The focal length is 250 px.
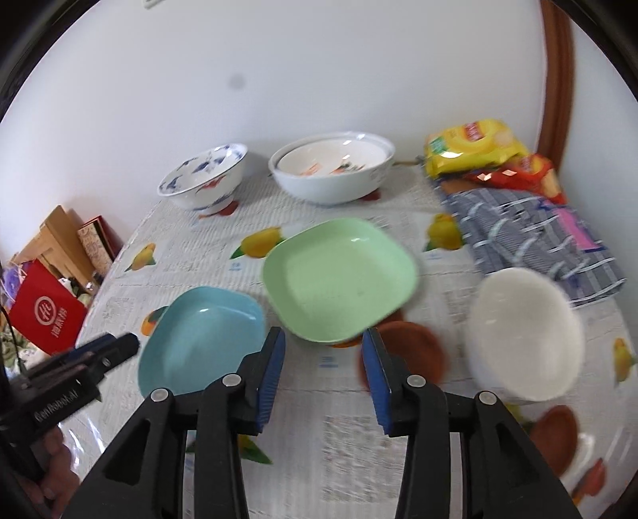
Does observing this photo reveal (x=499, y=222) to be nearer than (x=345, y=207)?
Yes

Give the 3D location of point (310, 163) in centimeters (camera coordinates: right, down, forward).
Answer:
(-2.5, -20.2, 42.5)

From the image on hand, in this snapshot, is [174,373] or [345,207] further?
[345,207]

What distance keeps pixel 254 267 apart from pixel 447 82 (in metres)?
0.49

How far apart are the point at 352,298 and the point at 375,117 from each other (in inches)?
14.44

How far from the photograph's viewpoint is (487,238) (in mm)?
237

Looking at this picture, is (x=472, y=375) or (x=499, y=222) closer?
(x=472, y=375)

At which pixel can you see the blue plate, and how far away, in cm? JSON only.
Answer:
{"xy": [203, 339], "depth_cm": 23.4}

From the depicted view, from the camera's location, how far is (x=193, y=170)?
0.43 m

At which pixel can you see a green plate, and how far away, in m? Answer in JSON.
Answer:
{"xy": [339, 280], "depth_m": 0.272}

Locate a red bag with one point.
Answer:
[48,315]

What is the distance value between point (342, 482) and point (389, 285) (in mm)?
199

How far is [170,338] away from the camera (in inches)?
9.14

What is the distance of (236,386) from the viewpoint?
0.236 ft

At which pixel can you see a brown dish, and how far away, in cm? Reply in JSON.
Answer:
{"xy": [415, 347], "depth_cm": 18.9}

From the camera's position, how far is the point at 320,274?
0.924 ft

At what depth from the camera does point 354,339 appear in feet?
0.74

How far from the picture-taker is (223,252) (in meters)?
0.33

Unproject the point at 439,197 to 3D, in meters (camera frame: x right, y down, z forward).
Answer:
(0.187, -0.122, 0.354)

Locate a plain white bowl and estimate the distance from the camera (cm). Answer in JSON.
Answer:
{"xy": [522, 331], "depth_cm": 18.0}

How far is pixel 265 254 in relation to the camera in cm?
31.1

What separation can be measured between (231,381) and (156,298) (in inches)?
11.80
